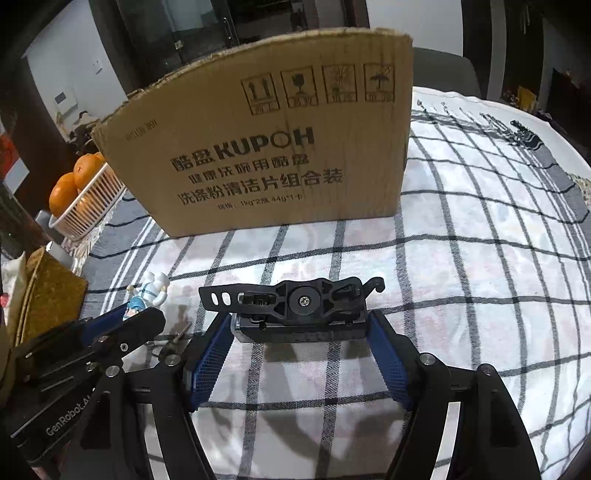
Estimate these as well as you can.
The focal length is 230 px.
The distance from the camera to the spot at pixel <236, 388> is 13.3 cm.
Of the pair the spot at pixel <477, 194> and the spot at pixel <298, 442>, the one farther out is the spot at pixel <477, 194>.
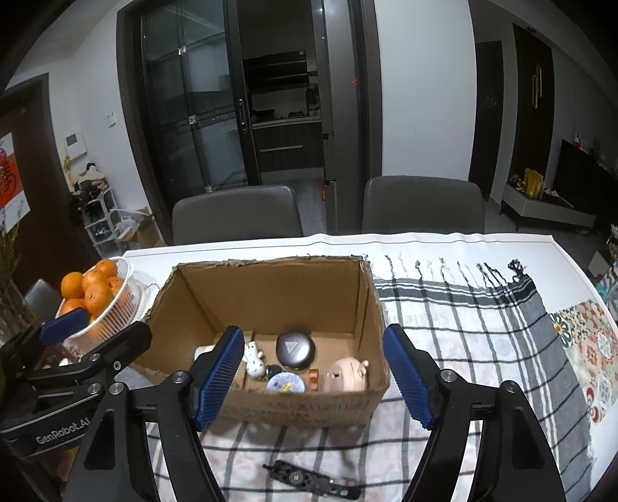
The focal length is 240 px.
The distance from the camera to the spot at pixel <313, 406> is 16.1 cm.
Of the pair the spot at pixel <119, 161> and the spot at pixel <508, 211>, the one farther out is the spot at pixel <508, 211>.
